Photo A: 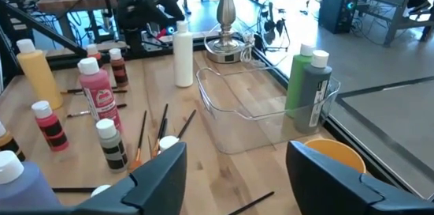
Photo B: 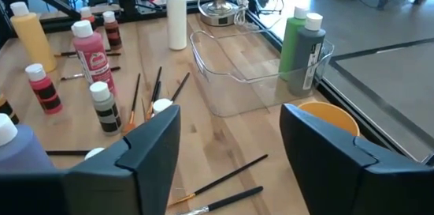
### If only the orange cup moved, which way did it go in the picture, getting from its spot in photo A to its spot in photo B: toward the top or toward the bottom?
Toward the top

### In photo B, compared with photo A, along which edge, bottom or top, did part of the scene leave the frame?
Top

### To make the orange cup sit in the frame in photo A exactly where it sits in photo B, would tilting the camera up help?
No

